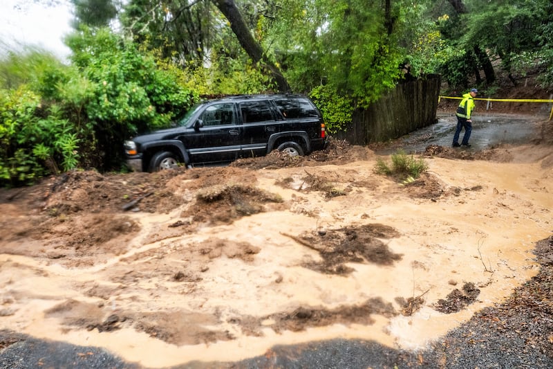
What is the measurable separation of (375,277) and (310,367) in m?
1.69

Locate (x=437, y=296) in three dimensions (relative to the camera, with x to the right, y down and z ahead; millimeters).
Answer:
(1730, 1205, 4062)

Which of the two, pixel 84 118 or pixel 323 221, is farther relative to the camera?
pixel 84 118

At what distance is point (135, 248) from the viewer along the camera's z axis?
198 inches

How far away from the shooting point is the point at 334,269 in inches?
179

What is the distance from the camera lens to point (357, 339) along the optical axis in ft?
11.1

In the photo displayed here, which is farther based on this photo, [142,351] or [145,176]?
[145,176]

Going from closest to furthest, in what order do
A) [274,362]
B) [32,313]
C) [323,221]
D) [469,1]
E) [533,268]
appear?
1. [274,362]
2. [32,313]
3. [533,268]
4. [323,221]
5. [469,1]

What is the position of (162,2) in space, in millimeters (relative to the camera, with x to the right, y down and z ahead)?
(-4199, -6672, 13852)

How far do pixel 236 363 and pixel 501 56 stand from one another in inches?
833

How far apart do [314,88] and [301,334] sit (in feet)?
31.4

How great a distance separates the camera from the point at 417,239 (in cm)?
533

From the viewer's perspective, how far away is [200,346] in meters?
3.24

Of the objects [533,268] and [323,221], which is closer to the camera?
[533,268]

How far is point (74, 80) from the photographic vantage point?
7.26 meters

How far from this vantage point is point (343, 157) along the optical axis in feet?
32.0

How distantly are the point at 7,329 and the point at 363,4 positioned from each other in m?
10.3

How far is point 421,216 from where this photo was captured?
20.2 feet

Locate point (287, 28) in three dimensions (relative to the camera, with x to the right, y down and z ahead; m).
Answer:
(0.36, -4.88, 11.84)

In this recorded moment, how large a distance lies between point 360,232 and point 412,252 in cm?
77

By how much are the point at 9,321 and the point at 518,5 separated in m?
21.1

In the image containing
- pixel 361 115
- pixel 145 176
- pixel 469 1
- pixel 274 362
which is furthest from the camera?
pixel 469 1

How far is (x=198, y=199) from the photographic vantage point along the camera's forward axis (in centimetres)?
619
